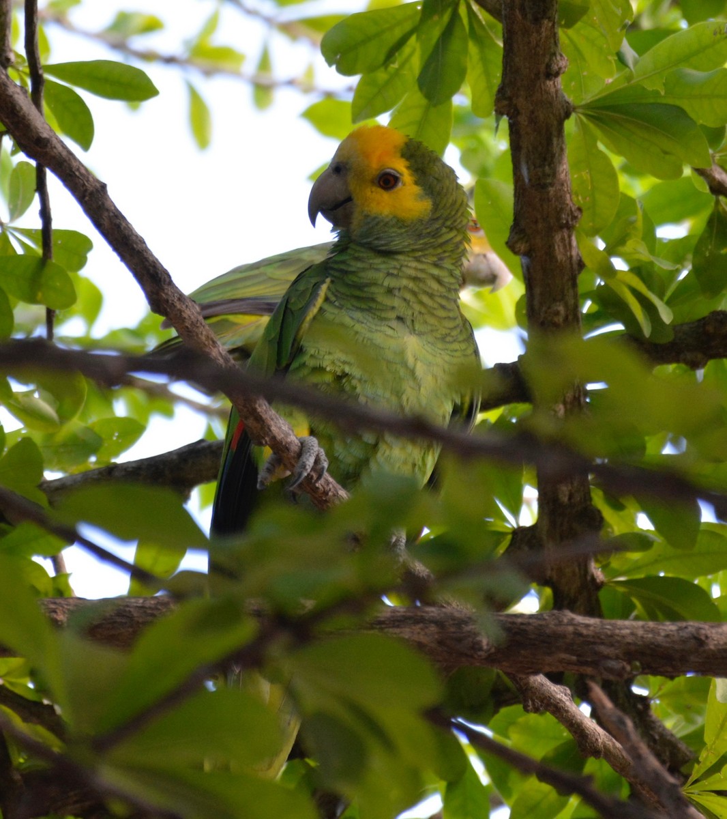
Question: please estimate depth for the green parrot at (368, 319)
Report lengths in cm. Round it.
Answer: ~54 centimetres

